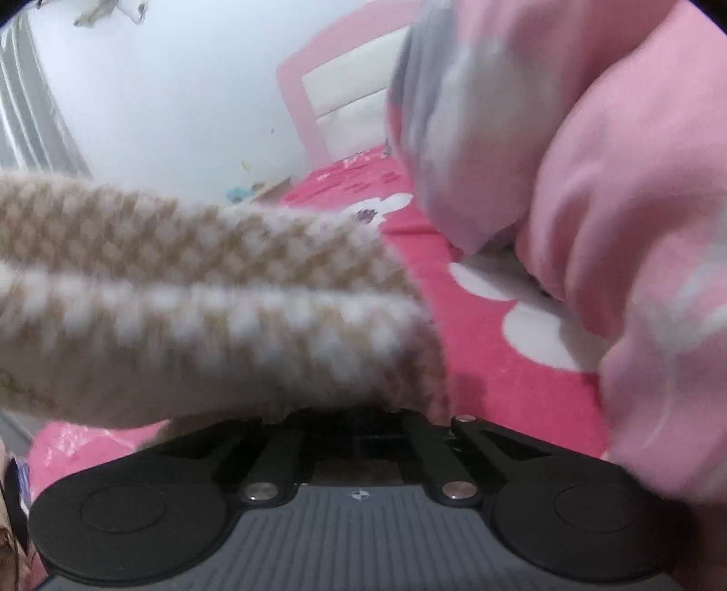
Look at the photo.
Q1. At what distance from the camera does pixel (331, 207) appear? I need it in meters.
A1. 0.703 meters from the camera.

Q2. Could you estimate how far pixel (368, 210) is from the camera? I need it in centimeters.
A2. Roughly 56.2 centimeters.

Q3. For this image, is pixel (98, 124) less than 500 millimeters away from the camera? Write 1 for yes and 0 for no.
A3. 0

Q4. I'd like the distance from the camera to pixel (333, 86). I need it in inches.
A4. Depth: 40.7 inches.

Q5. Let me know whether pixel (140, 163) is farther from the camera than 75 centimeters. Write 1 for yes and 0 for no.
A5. 1

